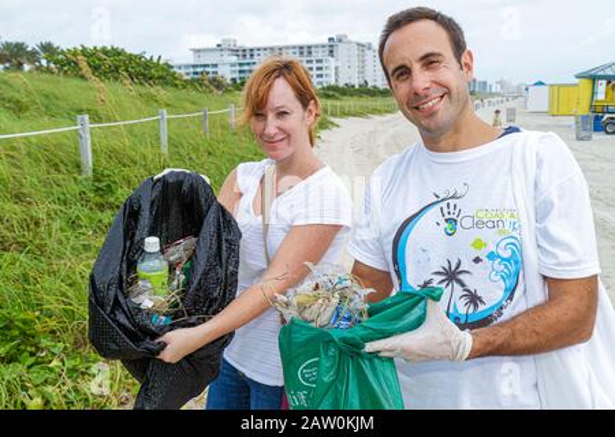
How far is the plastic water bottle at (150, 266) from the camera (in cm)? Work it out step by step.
Opposite edges: (153, 236), (153, 295)
True size ≈ 17.4 cm
Size in the image = 295 − 236 = 59 px
Focal length ≈ 550 px
Distance from the camera = focal length × true size ÷ size in the image = 550 × 17.4 ÷ 59 = 162.2 cm
